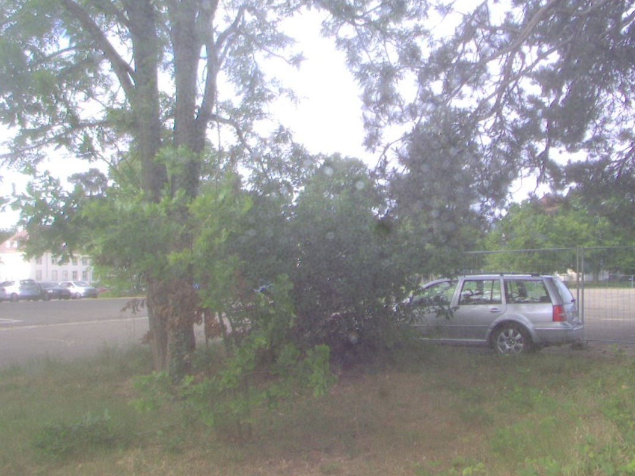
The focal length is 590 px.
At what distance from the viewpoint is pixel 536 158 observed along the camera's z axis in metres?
7.49

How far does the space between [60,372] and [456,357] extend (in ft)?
17.8

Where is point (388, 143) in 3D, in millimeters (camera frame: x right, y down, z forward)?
(816, -1031, 6806)

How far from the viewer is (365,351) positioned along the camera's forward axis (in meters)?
8.35

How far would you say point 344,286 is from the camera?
6.70 metres

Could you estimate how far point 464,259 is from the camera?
21.7ft

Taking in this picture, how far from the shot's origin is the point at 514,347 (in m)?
9.69

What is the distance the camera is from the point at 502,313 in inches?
392

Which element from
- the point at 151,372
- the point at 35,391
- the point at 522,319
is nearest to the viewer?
the point at 35,391

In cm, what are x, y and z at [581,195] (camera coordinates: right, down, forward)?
(550, -85, 1224)

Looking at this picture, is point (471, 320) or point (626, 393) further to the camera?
point (471, 320)

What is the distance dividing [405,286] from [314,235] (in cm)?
148

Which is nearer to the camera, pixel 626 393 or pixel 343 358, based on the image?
pixel 626 393

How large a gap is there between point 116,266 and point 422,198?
4.44 meters

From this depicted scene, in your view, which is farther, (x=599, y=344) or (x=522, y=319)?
(x=599, y=344)

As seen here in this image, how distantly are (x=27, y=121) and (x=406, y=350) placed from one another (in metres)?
5.98

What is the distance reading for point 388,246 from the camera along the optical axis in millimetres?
8773

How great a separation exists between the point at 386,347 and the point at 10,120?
214 inches

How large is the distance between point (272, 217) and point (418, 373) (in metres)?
2.75

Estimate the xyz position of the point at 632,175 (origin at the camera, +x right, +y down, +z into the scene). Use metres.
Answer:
(5.62, -1.06, 10.46)

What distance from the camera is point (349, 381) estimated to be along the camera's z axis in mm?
7579

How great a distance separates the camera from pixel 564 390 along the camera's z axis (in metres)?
6.81

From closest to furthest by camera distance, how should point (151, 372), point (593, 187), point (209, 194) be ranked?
point (209, 194) < point (151, 372) < point (593, 187)
